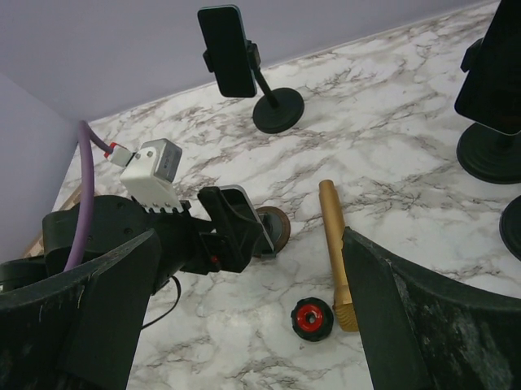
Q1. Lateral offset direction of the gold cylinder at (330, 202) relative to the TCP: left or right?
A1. right

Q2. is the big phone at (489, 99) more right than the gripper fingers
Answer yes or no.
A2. yes

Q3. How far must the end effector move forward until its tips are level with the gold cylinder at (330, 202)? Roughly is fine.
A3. around 237 mm

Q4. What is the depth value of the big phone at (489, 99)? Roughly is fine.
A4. around 325 mm

